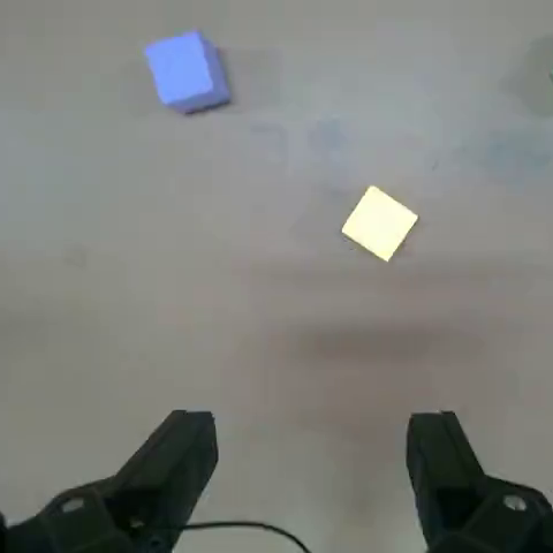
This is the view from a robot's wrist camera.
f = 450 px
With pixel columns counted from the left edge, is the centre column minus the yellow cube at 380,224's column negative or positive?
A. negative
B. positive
A. negative

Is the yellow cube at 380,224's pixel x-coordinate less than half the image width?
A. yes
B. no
B. no

